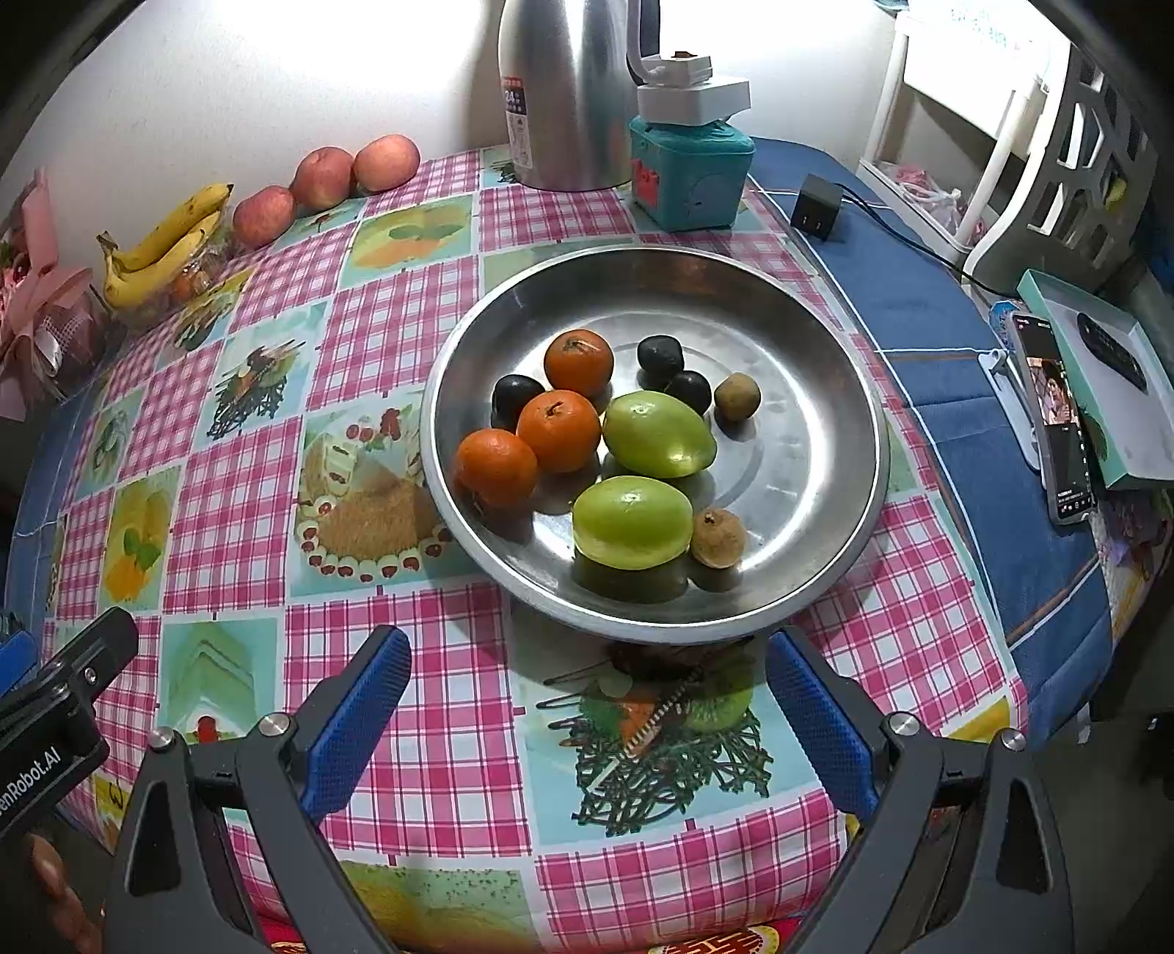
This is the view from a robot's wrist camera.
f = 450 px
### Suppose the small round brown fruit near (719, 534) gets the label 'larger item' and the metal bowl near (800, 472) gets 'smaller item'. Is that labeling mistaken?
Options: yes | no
yes

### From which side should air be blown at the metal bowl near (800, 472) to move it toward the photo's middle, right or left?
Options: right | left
right

